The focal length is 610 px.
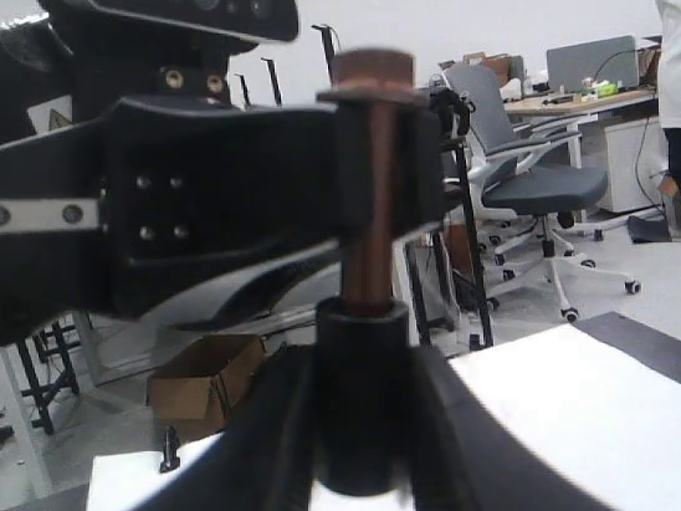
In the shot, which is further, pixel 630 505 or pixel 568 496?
pixel 630 505

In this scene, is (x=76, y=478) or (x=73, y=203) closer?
(x=73, y=203)

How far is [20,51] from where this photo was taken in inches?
8.14

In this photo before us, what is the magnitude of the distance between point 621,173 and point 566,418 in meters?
3.228

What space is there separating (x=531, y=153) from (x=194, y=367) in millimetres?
1612

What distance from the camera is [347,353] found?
0.107m

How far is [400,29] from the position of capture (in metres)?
4.584

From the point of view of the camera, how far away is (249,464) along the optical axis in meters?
0.078

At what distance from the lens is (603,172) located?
8.569 ft

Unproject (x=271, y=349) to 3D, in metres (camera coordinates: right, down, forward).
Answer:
(-0.303, 0.414, 2.722)

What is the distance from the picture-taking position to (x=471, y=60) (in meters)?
4.662

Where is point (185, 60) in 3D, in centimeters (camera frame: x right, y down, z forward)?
(-5.1, -6.5, 20.2)

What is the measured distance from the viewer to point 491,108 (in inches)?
103.10

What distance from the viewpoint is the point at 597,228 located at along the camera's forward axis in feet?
10.982

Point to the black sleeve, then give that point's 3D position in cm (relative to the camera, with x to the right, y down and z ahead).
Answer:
(359,389), at (0.3, 2.3, 10.7)

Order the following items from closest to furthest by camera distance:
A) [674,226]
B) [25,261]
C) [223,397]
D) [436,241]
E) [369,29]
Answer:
[25,261] < [223,397] < [436,241] < [674,226] < [369,29]

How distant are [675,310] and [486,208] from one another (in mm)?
819

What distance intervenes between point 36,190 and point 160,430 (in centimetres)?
219.0
